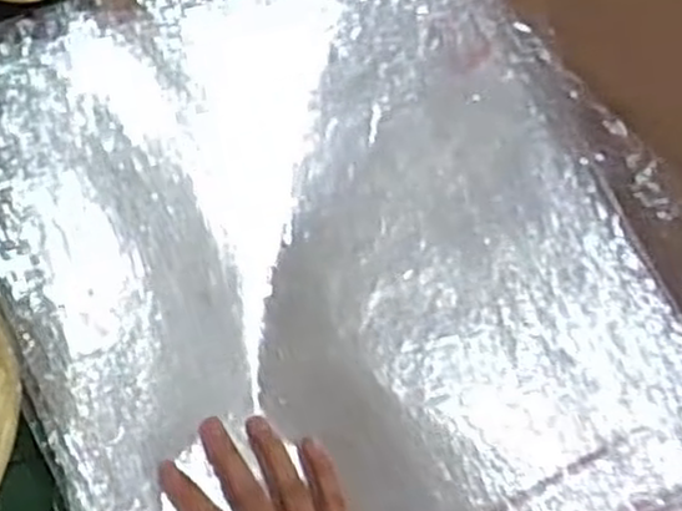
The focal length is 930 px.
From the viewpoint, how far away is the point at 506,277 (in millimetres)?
565

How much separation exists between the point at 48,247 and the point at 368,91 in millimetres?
223

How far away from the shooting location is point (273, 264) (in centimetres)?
55.7

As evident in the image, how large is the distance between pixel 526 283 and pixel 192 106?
0.717 feet

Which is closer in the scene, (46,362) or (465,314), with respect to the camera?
(46,362)

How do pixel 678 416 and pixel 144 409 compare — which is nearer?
pixel 144 409

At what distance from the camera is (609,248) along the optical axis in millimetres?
583

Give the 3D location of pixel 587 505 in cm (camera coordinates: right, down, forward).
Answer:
(12.8, 13.6, 53.2)

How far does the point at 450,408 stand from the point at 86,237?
0.740 ft

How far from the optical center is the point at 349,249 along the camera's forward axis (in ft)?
1.867

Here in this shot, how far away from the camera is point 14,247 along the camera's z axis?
0.479m

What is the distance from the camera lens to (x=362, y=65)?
1.967 ft

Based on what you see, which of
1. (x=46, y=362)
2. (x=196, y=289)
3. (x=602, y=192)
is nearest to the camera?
(x=46, y=362)

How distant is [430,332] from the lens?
0.556 m

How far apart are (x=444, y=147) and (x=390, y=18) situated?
0.292 feet

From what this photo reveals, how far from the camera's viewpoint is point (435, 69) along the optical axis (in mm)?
604

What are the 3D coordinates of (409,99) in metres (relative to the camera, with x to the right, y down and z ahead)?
(0.037, -0.094, 0.597)

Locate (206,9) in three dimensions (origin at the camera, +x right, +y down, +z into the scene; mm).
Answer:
(-83, -149, 571)

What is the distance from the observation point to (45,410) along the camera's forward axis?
48.4cm

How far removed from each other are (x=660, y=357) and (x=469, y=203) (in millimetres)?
134

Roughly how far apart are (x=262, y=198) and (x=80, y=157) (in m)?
0.113

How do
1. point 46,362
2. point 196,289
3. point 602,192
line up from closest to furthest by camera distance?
1. point 46,362
2. point 196,289
3. point 602,192

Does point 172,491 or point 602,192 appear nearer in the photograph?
point 172,491
